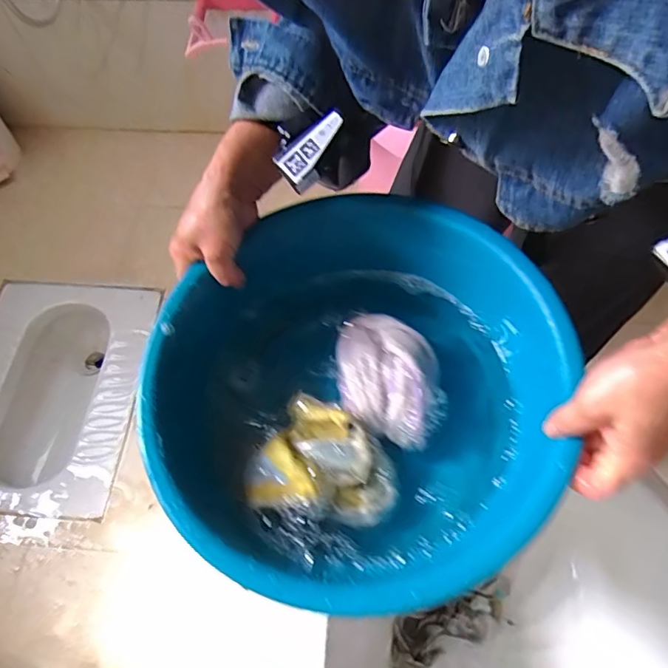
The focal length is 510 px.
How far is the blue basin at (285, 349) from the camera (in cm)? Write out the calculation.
Opposite edges: (139, 377), (581, 377)
Real size ≈ 38.7 cm
Size in pixels = 581 - 139 = 442 px
Depth = focal length * real size / size in pixels = 510 * 38.7 / 442 = 44.7 cm
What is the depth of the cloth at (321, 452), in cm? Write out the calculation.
Opposite edges: (244, 483), (397, 483)
Real size ≈ 13.2 cm
Size in pixels = 397 - 244 = 153 px
Depth = focal length * real size / size in pixels = 510 * 13.2 / 153 = 44.0 cm
